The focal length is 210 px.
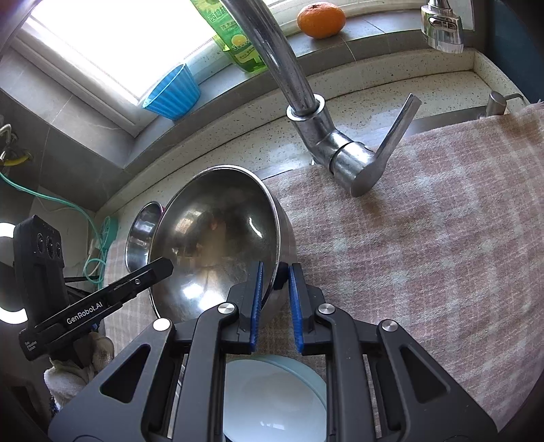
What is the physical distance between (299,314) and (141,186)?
527 millimetres

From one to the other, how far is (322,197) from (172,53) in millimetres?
429

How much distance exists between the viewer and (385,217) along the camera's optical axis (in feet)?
0.557

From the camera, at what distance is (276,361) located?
11.8 cm

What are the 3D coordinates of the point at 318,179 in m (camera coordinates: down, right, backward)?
(-0.038, 0.048, -0.216)

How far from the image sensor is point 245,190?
0.559 feet

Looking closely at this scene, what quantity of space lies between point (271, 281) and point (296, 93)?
135 millimetres

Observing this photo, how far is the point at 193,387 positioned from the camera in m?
0.040

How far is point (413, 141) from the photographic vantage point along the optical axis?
177mm

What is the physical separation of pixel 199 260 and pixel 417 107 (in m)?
0.230

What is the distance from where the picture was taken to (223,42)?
215 mm

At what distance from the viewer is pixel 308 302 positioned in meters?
0.084

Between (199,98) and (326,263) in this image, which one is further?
(199,98)

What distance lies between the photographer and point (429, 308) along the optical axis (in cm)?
12.5

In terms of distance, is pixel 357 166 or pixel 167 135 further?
pixel 167 135

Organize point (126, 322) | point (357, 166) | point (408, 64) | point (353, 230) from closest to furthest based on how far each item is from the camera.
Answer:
point (357, 166) → point (353, 230) → point (408, 64) → point (126, 322)

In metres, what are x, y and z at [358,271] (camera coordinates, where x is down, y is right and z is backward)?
(0.049, 0.074, -0.166)

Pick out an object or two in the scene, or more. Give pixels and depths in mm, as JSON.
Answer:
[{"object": "checked cloth", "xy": [425, 245], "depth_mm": 145}]
